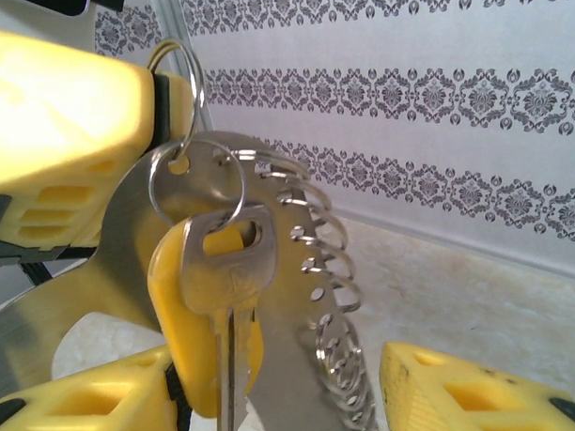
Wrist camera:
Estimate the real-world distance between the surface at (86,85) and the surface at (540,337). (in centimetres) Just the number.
47.0
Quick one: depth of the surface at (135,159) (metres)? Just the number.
0.074
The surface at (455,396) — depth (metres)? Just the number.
0.071
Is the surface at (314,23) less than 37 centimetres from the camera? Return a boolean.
False
